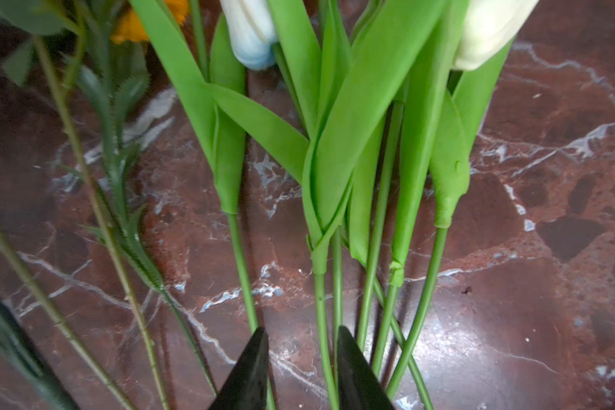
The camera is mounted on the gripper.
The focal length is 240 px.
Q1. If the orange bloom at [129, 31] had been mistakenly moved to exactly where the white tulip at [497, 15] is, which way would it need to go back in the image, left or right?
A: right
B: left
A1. B

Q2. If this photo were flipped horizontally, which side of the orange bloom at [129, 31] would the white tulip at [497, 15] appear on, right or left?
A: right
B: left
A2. B

